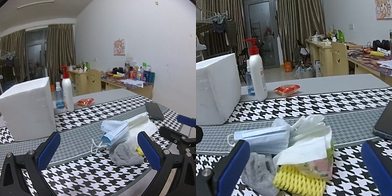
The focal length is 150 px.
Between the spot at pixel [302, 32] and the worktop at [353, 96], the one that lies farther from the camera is the spot at pixel [302, 32].
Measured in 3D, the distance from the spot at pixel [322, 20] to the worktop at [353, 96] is 144 in.
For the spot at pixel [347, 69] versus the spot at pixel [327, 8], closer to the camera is the spot at pixel [347, 69].
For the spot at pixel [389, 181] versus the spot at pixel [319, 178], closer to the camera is the spot at pixel [389, 181].
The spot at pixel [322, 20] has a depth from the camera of 134 in.
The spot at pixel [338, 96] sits 17 in from the camera.
